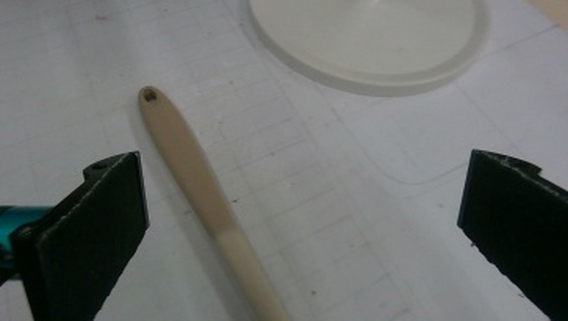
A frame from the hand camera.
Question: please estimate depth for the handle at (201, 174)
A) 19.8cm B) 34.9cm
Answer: A

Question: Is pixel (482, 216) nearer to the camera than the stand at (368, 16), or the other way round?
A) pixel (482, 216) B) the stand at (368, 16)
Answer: A

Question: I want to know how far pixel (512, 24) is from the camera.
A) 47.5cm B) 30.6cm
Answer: B

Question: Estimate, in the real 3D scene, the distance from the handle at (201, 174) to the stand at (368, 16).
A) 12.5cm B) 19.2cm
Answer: B

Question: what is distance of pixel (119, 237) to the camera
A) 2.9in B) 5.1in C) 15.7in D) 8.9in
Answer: A

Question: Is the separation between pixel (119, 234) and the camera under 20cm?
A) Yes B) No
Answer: A

